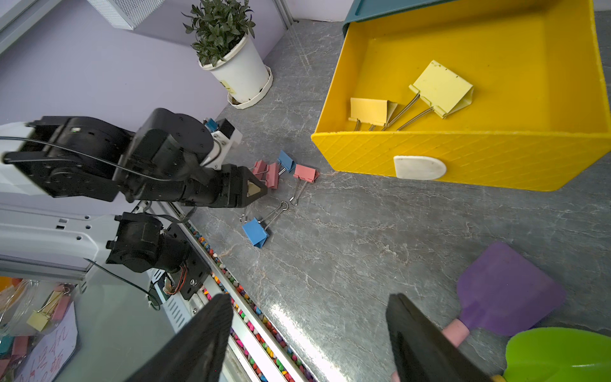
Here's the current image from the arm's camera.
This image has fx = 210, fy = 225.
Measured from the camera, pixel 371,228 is 35.0 cm away.
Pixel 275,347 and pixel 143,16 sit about 62.8 cm from each other.
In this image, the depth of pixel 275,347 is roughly 33.0 cm.
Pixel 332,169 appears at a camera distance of 43.2 cm.
